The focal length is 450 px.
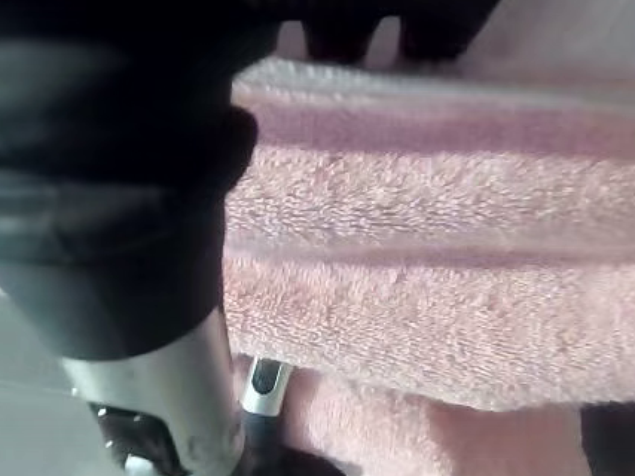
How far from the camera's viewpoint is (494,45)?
10.9 cm

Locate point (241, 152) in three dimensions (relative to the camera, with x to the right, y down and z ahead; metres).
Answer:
(-0.011, -0.012, 0.063)

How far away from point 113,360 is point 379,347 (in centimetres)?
7.9

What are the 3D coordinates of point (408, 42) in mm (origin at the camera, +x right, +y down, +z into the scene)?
(15, -32, 78)

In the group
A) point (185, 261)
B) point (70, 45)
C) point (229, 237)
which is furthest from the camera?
point (229, 237)

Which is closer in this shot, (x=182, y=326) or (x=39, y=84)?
(x=39, y=84)

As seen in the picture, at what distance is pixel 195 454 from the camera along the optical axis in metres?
0.093

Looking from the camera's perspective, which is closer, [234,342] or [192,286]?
[192,286]

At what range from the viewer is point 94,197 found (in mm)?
50

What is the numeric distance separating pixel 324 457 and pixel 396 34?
0.217 meters

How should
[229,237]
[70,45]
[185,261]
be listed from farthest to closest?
[229,237]
[185,261]
[70,45]

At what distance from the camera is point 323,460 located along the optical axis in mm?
240

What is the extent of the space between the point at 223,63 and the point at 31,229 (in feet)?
0.100

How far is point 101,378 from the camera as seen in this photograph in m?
0.072

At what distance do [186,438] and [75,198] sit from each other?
60 millimetres

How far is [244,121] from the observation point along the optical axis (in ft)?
0.205

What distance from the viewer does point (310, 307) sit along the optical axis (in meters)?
0.129

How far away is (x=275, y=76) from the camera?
98 millimetres

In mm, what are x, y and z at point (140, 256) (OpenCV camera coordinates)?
(-24, 2, 59)

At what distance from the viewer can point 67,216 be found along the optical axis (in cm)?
5.1

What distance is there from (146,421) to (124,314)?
30 millimetres

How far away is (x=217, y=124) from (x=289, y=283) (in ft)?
0.247
